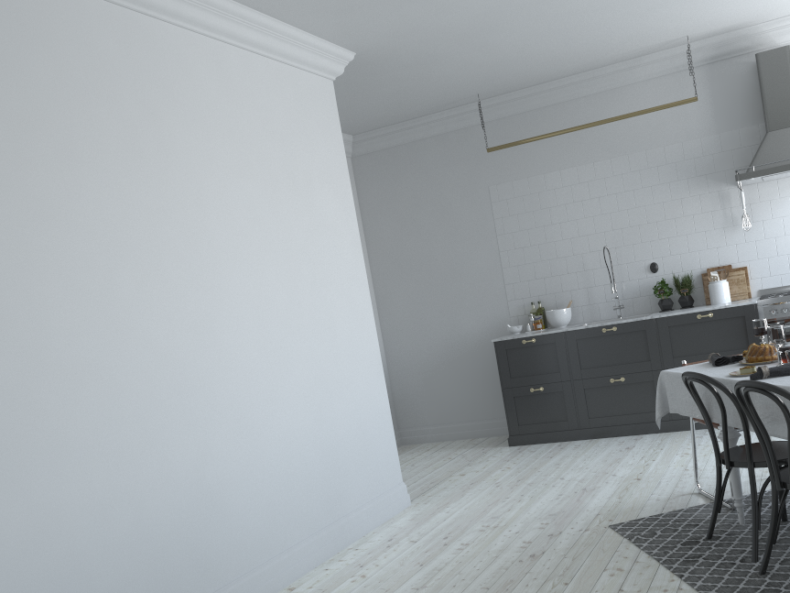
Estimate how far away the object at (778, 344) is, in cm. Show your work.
Opposite edges: (775, 324), (783, 363)
Actual size ≈ 19.3 cm
Apparent size = √((783 - 775)² + (363 - 324)²) = 40 px
Focal length ≈ 810 px
Depth = focal length × actual size / apparent size = 810 × 19.3 / 40 = 390.8 cm
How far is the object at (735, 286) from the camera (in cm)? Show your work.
Opposite edges: (703, 286), (749, 280)
Actual size ≈ 42.3 cm
Apparent size = √((749 - 703)² + (286 - 280)²) = 46 px
Depth = focal length × actual size / apparent size = 810 × 42.3 / 46 = 744.8 cm
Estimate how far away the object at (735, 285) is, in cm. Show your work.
Opposite edges: (703, 288), (749, 281)
Actual size ≈ 42.1 cm
Apparent size = √((749 - 703)² + (288 - 281)²) = 47 px
Depth = focal length × actual size / apparent size = 810 × 42.1 / 47 = 725.6 cm
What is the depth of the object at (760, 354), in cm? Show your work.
Opposite edges: (742, 354), (777, 352)
Actual size ≈ 18.6 cm
Apparent size = √((777 - 742)² + (354 - 352)²) = 35 px
Depth = focal length × actual size / apparent size = 810 × 18.6 / 35 = 430.5 cm
